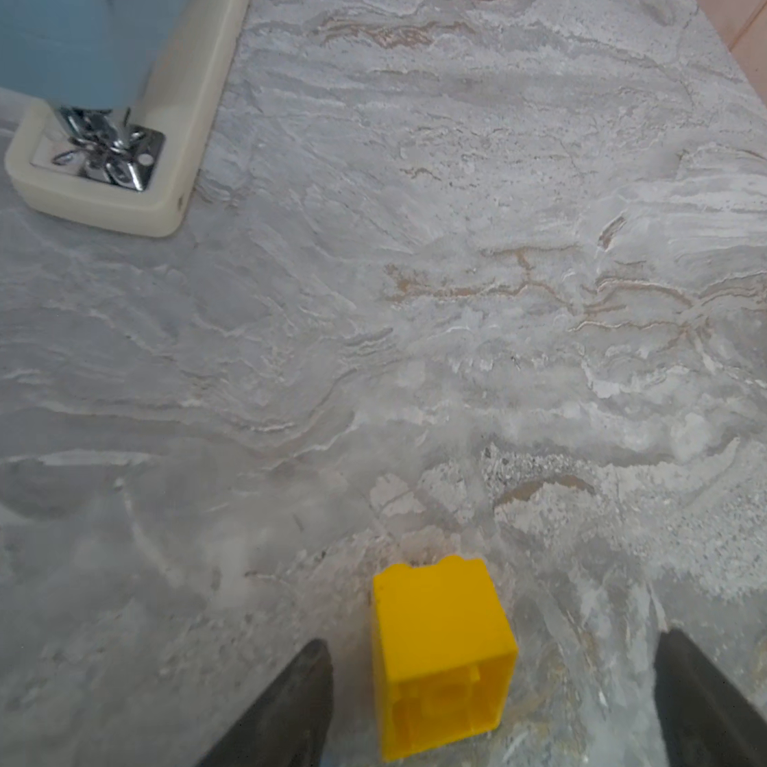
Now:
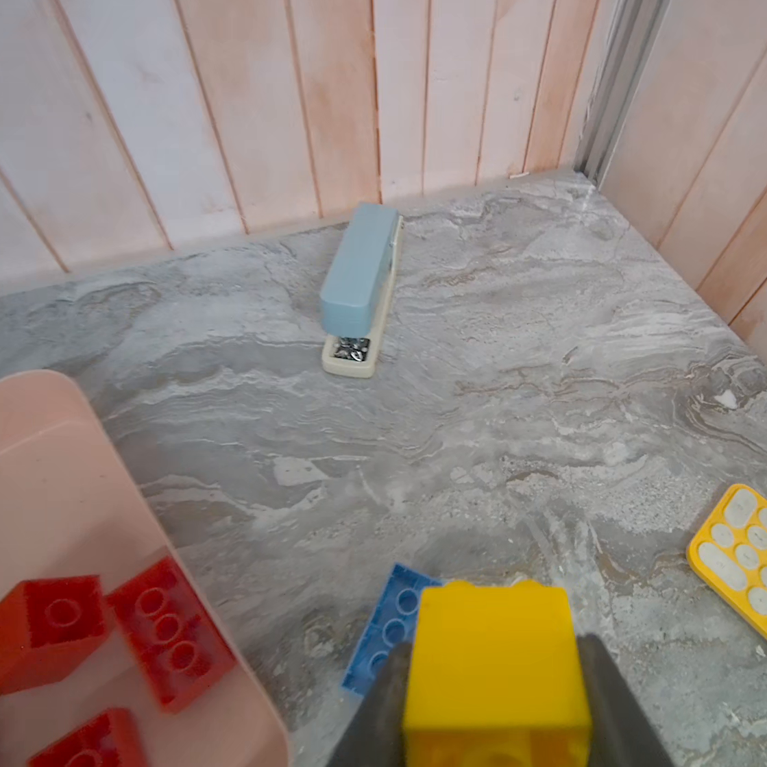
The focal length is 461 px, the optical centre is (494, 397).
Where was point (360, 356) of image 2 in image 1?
[134, 177]
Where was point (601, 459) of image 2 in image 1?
[667, 449]
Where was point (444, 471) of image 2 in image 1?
[356, 487]
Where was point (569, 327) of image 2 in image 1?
[608, 176]
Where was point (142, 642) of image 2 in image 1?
out of view
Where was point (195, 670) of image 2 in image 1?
out of view
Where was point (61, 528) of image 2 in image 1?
out of view
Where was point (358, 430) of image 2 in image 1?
[125, 380]
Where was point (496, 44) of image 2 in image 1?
out of view
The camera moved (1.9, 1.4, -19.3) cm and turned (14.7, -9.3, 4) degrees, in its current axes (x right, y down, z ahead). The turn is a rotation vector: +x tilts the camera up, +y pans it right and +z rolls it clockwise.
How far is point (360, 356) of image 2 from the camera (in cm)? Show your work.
In image 1: (134, 177)
Lens distortion: small, but non-square pixels can throw off triangulation
Depth by eye ≈ 35.2 cm
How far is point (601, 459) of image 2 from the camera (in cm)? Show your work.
In image 1: (667, 449)
Lens distortion: small
With the camera's turn undone = (667, 449) rotated by (-14.7, 9.3, -4) degrees = (782, 568)
Shift in x = 782 - 601 = 181 px
Pixels from centre = 782 - 494 = 288 px
Depth = (focal length · move right - pixels from centre · move ahead) / shift = (461 · 1.9 - 288 · (-19.3)) / 181 = (875.9 - (-5558.4)) / 181 = 6434.3 / 181 = 35.5 cm
